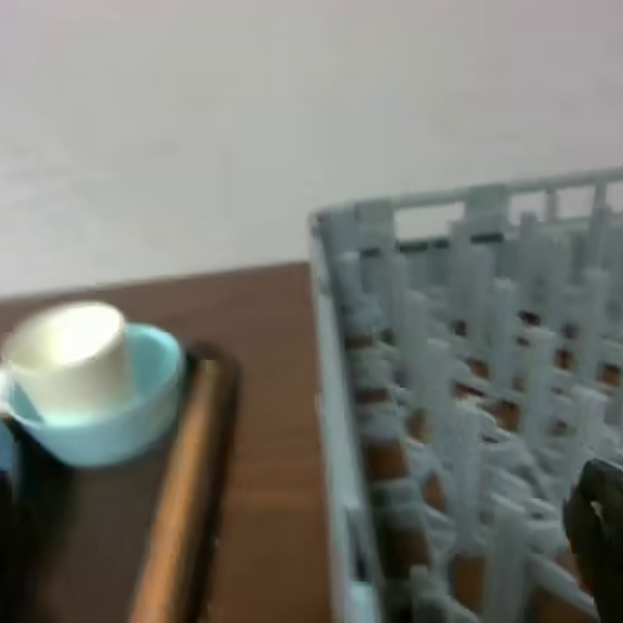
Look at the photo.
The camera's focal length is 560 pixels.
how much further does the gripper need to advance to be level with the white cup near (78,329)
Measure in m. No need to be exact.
About 0.26 m.
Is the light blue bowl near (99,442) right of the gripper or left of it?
Left.
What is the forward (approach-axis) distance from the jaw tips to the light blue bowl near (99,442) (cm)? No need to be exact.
About 21 cm.
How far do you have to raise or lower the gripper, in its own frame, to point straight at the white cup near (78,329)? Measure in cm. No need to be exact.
10 cm down.
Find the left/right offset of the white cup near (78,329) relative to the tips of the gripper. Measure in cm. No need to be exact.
14 cm to the left.
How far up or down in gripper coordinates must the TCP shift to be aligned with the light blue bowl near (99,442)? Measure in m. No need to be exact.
0.15 m down.
